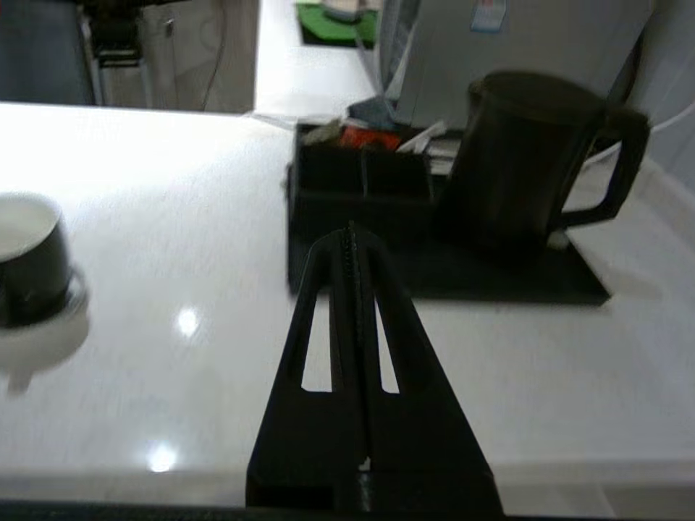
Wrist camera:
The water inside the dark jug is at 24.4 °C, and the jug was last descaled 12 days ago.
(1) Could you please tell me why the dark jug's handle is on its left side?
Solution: Its handle is actually on the right side.
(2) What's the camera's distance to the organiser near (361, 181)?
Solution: ~53.6cm.
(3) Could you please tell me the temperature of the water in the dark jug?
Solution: 24.4 °C
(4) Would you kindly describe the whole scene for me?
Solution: A black gripper reaches over a glossy white counter. Ahead of it is a black organiser tray with small packets in it and a dark, kettle-like jug with a handle on the right. A dark cup with a pale inside stands at the left, and a grey panel and a green mat are visible in the background.
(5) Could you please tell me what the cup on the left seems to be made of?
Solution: The cup appears to be made of glazed ceramic.
